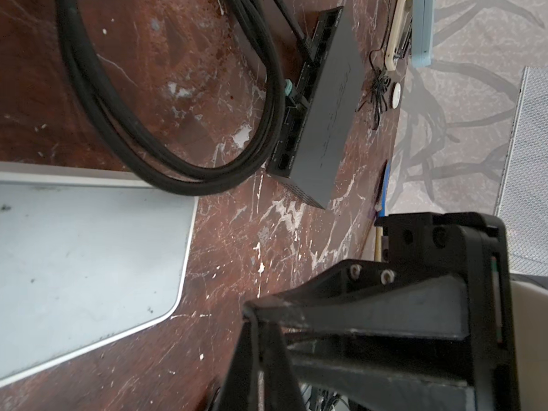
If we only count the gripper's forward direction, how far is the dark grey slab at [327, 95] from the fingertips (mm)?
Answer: 217 mm.
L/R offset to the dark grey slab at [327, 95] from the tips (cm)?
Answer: 6 cm right.
